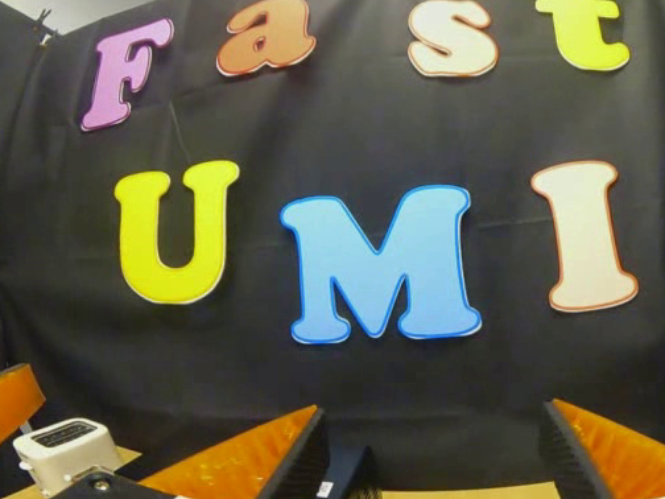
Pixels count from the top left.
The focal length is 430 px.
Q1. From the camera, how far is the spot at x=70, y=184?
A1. Close to 0.894 m.

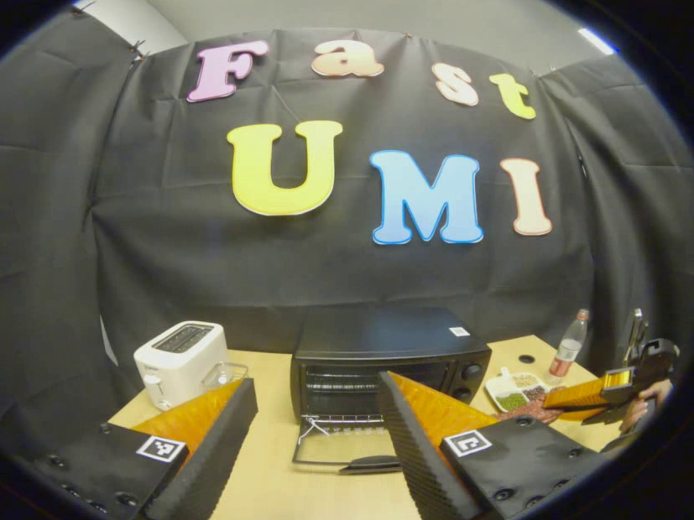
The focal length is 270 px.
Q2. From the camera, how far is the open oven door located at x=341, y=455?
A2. Close to 0.358 m.

